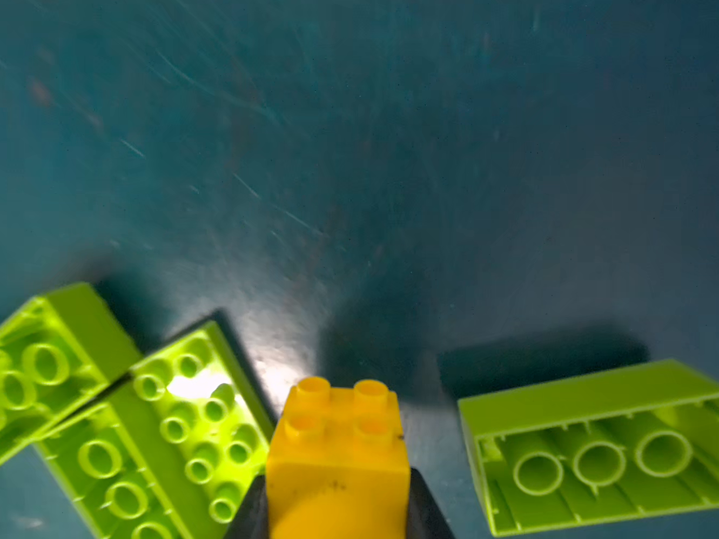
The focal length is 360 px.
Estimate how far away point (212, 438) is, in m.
0.13
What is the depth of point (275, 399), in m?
0.13
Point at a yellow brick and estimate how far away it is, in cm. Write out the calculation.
Location: (337, 457)
Opposite edges: (266, 490), (407, 501)
Span in the image = √((407 - 266)² + (501 - 490)²) = 141 px
Physical span ≈ 3.0 cm
Depth = focal length × physical span / span in the image = 360 × 3.0 / 141 = 7.7 cm
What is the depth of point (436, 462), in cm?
13.0
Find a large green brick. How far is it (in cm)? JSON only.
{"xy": [607, 446], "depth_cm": 10.3}
